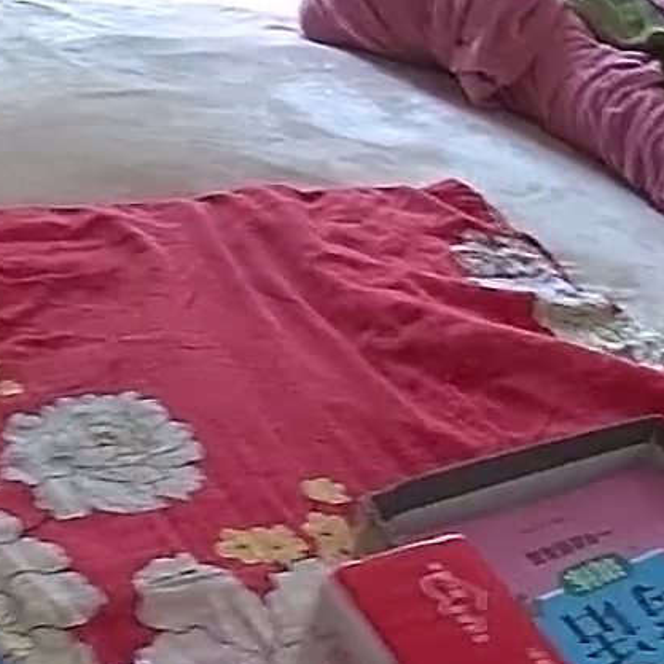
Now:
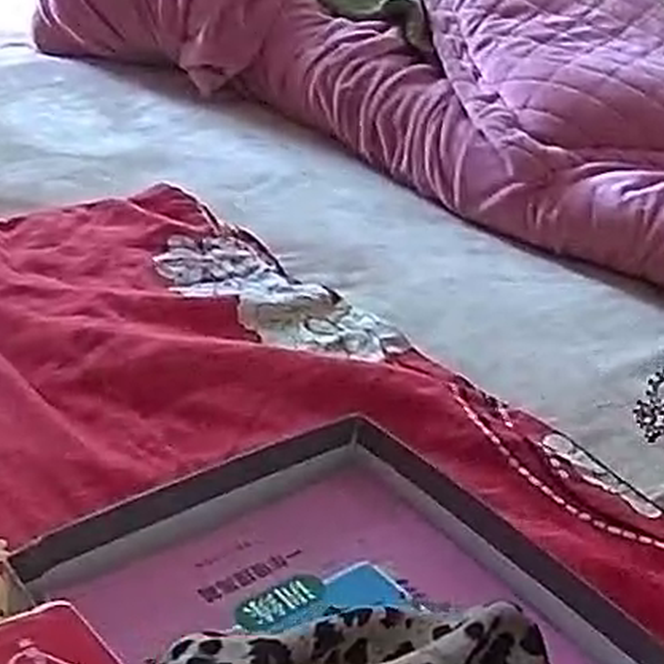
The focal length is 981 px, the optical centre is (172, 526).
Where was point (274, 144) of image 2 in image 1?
[542, 156]
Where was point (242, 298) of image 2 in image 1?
[538, 296]
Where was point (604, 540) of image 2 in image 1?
out of view
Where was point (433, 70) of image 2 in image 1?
out of view
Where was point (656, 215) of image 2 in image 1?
out of view
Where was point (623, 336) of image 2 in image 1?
out of view
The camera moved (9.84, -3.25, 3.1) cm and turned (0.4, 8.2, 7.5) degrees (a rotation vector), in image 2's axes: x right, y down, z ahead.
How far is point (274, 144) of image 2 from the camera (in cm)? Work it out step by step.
In image 1: (542, 156)
Lens distortion: too large to triangulate
Estimated depth ≈ 97.1 cm
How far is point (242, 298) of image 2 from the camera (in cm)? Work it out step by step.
In image 1: (538, 296)
Lens distortion: too large to triangulate
Estimated depth ≈ 67.8 cm
